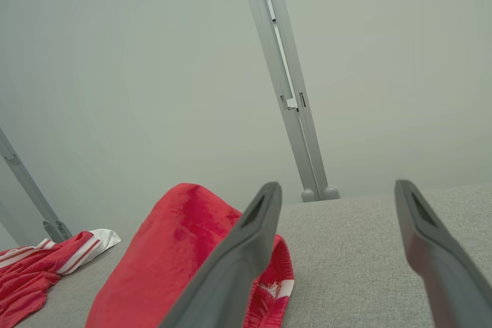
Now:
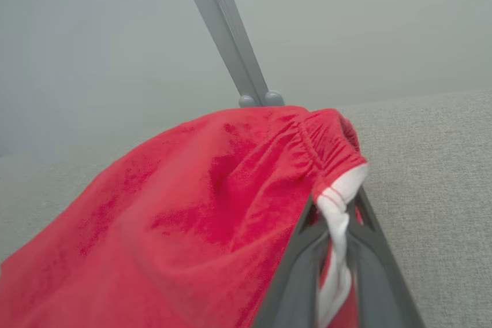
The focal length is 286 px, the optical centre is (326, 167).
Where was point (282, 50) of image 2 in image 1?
[343, 154]
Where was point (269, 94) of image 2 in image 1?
[328, 188]
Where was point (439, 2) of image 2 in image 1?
[469, 120]
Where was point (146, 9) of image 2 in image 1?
[243, 123]
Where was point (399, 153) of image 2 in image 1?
[465, 220]
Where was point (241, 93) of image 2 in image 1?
[304, 187]
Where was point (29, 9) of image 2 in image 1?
[154, 119]
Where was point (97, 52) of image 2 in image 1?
[195, 152]
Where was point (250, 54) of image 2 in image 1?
[317, 157]
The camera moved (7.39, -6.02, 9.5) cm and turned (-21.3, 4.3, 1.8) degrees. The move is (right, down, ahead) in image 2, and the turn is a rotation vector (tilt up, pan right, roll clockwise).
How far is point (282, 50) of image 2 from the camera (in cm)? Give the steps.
Match in image 1: (343, 154)
Lens distortion: small
With the camera's turn undone = (343, 154) rotated by (21.3, -4.3, -1.8) degrees = (320, 40)
Disparity in x = 320 − 282 = 38 px
Pixels from centre = 320 − 326 = -6 px
Depth = (focal length × move right − pixels from centre × move ahead) ÷ disparity = (286 × 7.39 − (-6) × 9.5) ÷ 38 = (2113.54 − (-57)) ÷ 38 = 2170.54 ÷ 38 = 57.1 cm
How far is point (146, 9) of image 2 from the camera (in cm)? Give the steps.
Match in image 1: (243, 123)
Lens distortion: too large to triangulate
Depth by eye ≈ 54.5 cm
